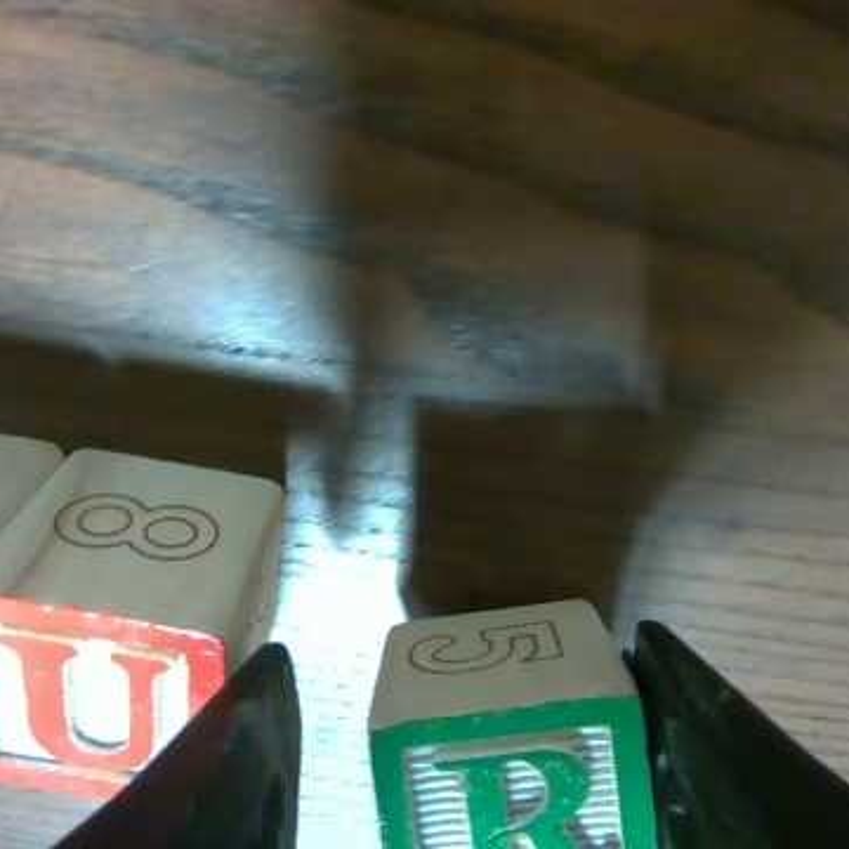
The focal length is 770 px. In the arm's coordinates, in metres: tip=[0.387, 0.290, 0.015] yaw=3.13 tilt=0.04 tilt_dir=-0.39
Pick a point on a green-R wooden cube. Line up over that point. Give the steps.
Green-R wooden cube: pixel (510, 765)
Going straight down, the gripper lands at: (441, 701)
Offset right in the image ~ 0.008 m
Offset up in the image ~ 0.003 m
Image right, in the arm's axes = (cos(yaw), sin(yaw)) = (cos(3.13), sin(3.13)) = (-1.000, 0.012)
Image up, in the arm's axes = (-sin(yaw), cos(yaw)) = (-0.012, -1.000)
Move = offset right * image right + offset up * image up = 0.008 * (-1.000, 0.012) + 0.003 * (-0.012, -1.000) = (-0.008, -0.003) m
Goal = tip + move = (0.387, 0.290) + (-0.008, -0.003) = (0.379, 0.287) m
Distance to move = sqrt((-0.008)**2 + (-0.003)**2) = 0.009 m
Lined up already (within 0.02 m)? 0.009 < 0.02, so yes
